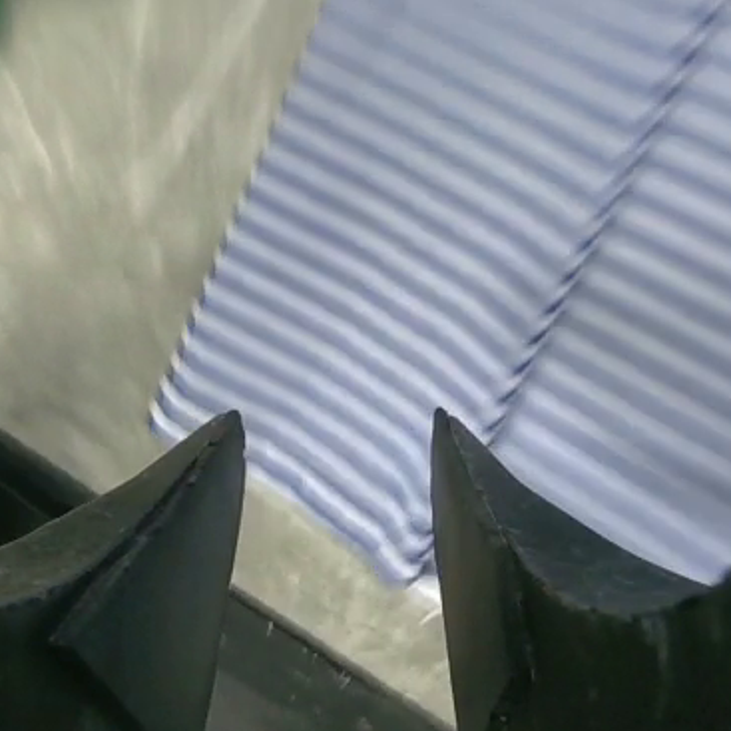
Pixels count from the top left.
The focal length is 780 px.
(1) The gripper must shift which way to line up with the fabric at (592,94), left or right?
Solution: Right
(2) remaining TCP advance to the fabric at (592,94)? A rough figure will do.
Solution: 11 cm
